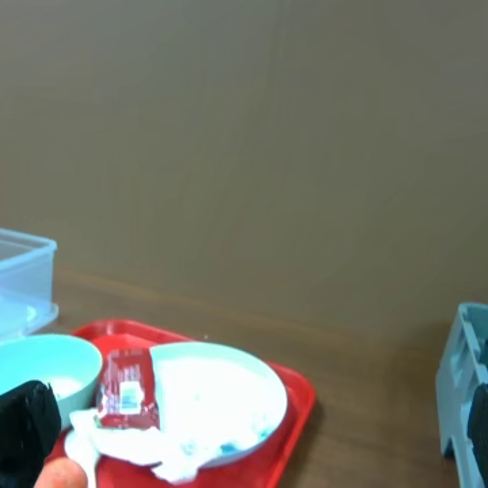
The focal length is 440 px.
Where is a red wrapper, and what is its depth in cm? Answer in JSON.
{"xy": [125, 388], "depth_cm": 39.3}
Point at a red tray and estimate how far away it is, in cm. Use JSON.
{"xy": [113, 332], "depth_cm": 56.3}
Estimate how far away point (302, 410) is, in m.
0.440
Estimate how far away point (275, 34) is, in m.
0.573
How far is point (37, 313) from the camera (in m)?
0.569
